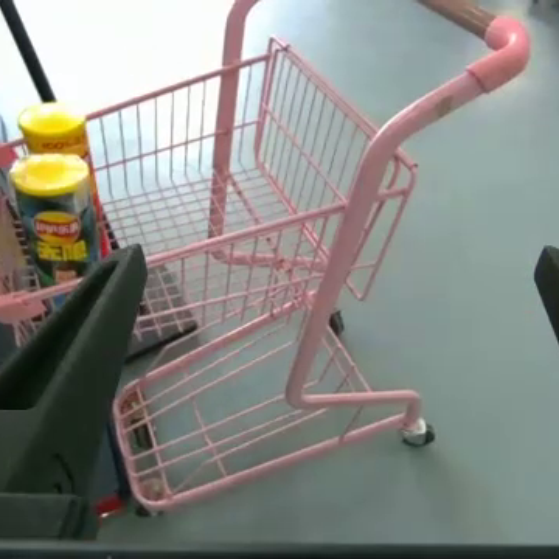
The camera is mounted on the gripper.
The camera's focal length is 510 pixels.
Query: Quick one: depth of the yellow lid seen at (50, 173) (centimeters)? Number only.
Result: 48.1
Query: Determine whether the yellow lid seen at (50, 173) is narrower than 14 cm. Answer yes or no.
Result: Yes.
